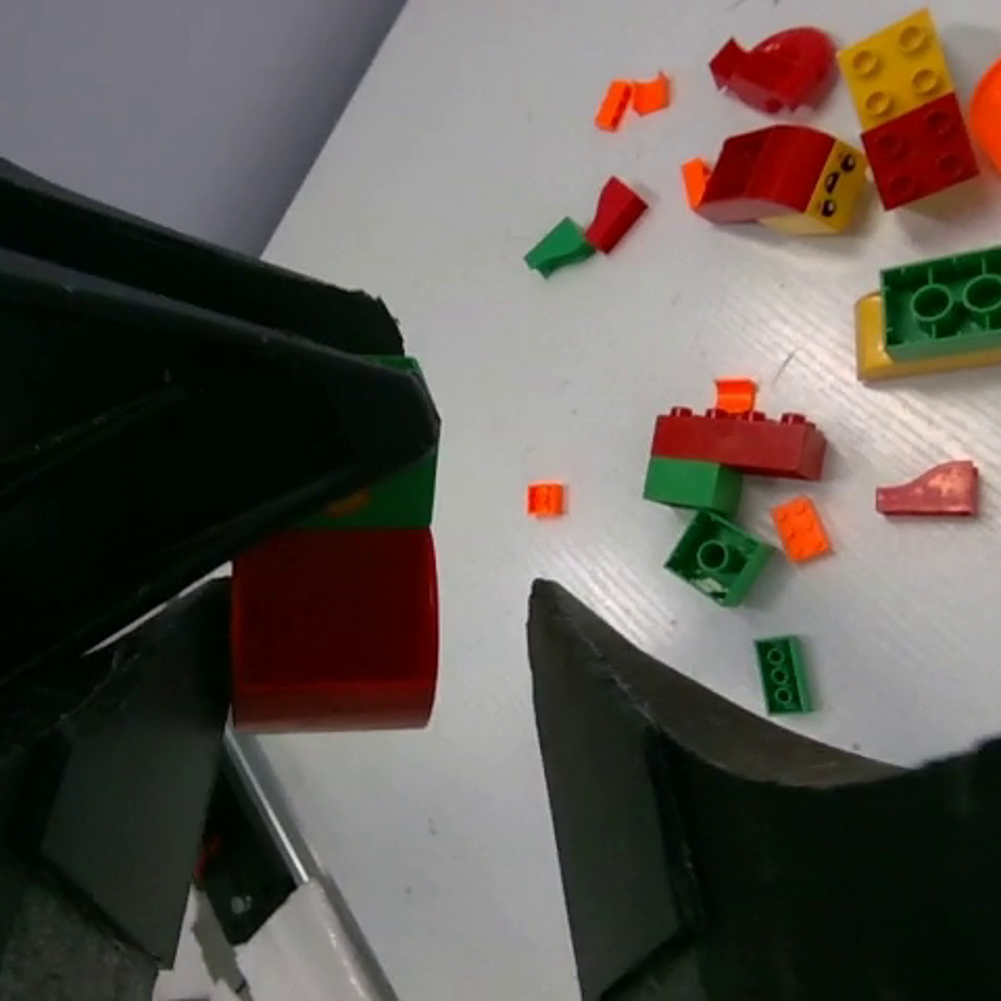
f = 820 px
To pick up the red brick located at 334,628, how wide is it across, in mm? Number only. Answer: 32
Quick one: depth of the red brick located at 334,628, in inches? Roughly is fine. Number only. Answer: 5
